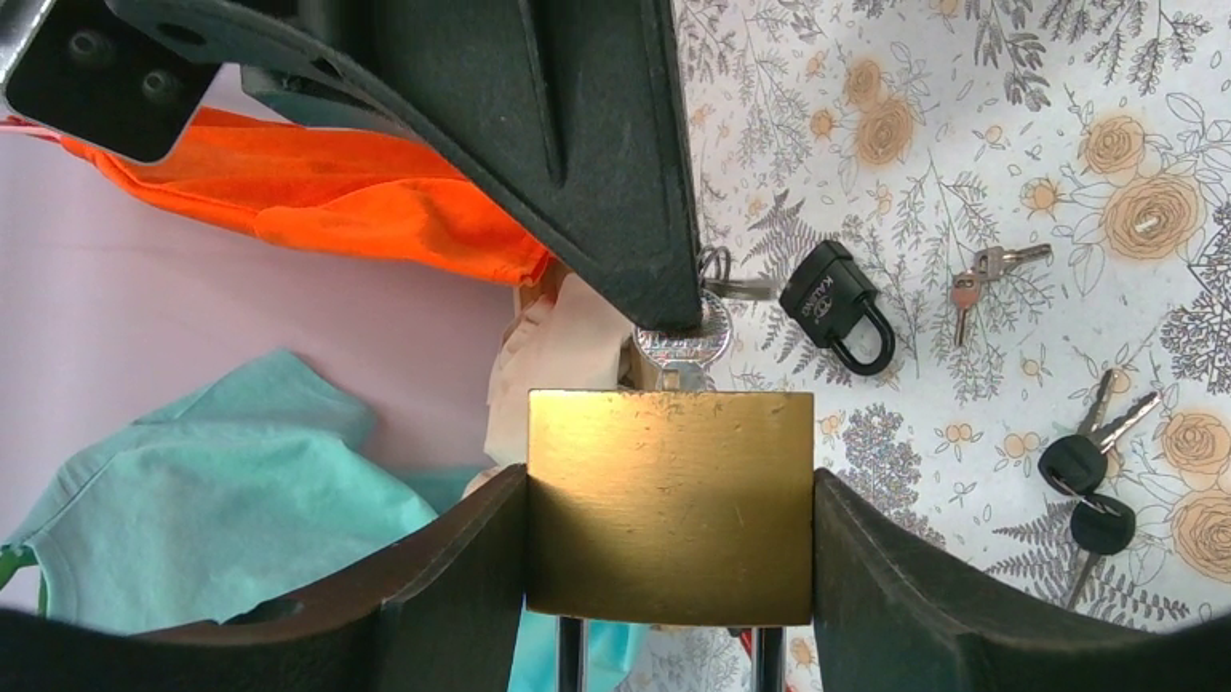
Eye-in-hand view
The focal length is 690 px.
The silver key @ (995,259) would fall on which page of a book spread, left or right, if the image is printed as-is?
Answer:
right
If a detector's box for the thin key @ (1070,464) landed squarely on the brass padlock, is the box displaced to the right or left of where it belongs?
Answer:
left
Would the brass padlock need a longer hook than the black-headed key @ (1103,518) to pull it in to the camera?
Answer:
no
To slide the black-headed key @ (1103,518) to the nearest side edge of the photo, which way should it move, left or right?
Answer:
right
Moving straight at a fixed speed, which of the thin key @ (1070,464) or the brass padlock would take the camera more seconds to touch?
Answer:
the thin key
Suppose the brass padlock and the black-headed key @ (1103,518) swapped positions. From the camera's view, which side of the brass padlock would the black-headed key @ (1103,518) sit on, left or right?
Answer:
left
